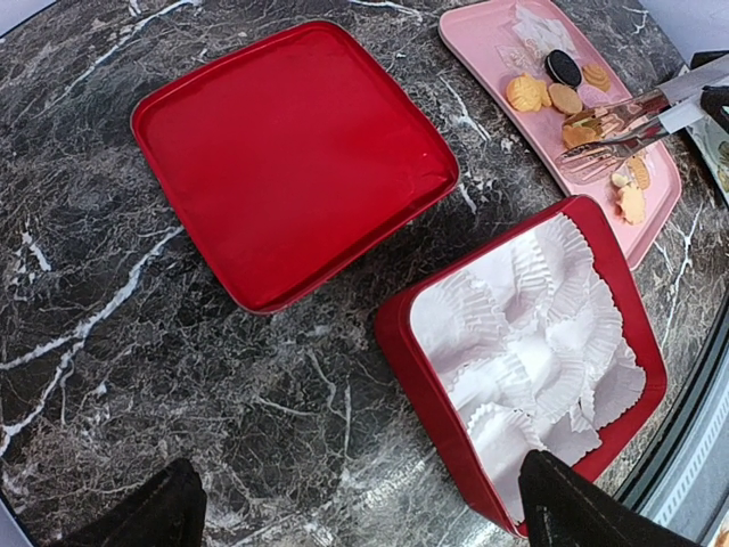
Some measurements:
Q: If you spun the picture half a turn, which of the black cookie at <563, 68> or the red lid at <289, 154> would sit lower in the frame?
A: the black cookie
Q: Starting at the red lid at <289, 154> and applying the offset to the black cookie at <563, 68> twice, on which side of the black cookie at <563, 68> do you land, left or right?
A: right
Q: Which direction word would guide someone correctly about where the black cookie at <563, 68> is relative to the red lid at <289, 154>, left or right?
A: right
